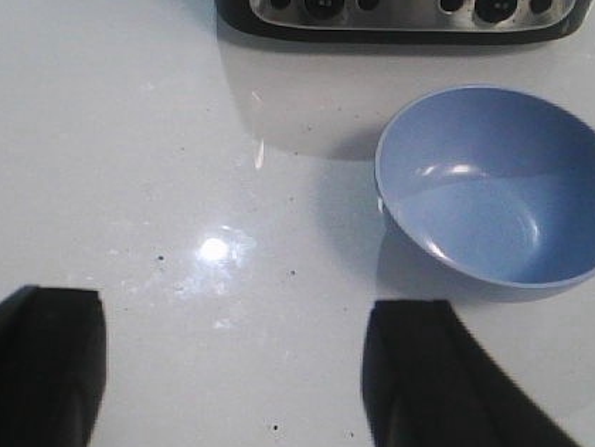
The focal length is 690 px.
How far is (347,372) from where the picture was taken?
1.230 feet

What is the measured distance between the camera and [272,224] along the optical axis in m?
0.423

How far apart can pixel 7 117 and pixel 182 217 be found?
149mm

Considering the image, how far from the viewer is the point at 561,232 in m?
0.413

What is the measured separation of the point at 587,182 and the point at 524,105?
0.056 meters

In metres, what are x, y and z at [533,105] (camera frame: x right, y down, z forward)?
(0.138, -0.069, 0.419)

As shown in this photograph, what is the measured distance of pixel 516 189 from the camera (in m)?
0.438

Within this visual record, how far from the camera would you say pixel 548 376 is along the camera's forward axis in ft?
1.255

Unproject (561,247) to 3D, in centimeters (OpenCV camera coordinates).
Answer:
(14.7, 1.3, 40.6)

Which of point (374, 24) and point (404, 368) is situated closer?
point (404, 368)

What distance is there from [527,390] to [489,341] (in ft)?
0.100

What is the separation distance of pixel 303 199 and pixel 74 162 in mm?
151

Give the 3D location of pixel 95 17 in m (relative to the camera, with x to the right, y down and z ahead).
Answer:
(-0.155, -0.158, 0.519)

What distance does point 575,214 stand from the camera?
1.345 feet

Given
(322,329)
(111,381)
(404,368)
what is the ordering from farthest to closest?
(322,329), (111,381), (404,368)

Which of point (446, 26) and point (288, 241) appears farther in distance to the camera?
point (446, 26)

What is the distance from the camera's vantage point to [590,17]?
1.784 feet

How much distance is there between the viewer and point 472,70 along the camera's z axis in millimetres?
507

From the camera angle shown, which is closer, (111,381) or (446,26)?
(111,381)

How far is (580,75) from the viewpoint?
1.672ft

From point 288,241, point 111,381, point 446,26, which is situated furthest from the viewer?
point 446,26

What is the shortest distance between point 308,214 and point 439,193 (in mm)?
83

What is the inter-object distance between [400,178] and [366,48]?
135mm
